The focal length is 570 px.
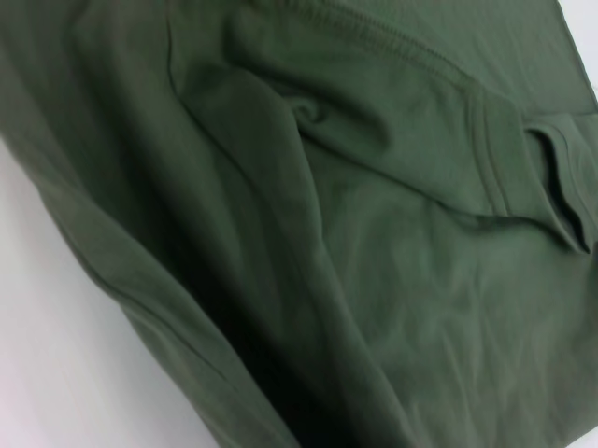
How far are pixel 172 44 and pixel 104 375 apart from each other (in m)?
0.133

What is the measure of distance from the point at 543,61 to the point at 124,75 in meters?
0.368

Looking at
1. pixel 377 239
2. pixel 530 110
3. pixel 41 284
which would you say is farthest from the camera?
pixel 530 110

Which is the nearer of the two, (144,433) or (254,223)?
(144,433)

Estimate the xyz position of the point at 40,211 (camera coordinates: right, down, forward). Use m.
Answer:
(-0.081, -0.005, 0.185)

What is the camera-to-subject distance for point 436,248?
30.0cm

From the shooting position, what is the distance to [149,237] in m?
0.199

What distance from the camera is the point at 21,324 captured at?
6.76 inches

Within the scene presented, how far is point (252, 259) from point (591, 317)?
0.888 feet

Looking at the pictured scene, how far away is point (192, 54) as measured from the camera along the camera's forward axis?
241 mm

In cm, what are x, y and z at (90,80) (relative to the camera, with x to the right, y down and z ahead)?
(-7.3, -5.3, 20.6)

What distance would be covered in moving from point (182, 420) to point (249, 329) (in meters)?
0.039

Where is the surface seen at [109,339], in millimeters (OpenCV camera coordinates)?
(-59, 36, 186)

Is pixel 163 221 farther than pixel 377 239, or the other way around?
pixel 377 239

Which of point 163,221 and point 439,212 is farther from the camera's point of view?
point 439,212

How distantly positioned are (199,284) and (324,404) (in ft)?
0.224

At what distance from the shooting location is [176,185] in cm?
20.7

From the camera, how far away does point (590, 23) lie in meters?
0.565

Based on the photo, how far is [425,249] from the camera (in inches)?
11.62

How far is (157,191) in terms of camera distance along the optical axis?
8.07 inches

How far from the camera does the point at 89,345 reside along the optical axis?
0.182 meters

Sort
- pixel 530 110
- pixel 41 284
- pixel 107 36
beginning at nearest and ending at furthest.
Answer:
pixel 41 284
pixel 107 36
pixel 530 110

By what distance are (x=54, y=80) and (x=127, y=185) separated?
0.144 feet
